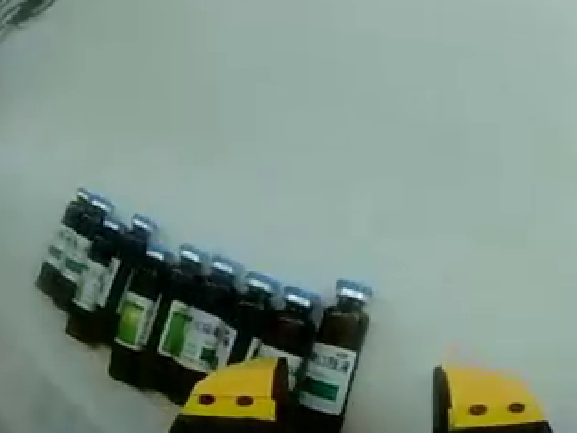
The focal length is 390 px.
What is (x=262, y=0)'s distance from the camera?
0.255 m

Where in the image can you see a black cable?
(32, 2)

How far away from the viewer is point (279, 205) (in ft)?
0.609

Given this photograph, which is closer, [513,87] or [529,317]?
[529,317]

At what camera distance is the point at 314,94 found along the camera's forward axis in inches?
8.06

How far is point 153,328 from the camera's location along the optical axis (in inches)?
6.39

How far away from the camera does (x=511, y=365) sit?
12.7 centimetres

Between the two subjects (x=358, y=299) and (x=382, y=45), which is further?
(x=382, y=45)

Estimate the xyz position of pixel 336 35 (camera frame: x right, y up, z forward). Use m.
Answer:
(0.026, 0.110, 0.218)

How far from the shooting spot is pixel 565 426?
109 mm

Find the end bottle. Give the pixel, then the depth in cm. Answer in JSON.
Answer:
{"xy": [334, 347], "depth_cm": 13.8}

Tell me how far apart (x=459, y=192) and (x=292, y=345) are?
97 mm

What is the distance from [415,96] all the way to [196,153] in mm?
124

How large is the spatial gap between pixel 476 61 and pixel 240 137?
136 mm

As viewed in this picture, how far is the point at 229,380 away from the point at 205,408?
0.014 m

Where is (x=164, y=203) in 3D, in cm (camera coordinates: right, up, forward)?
(-6.9, 0.6, 20.9)

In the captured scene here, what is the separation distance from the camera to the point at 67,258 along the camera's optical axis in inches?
7.67

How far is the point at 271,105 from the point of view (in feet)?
0.690

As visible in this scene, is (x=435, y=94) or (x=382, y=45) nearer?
(x=435, y=94)
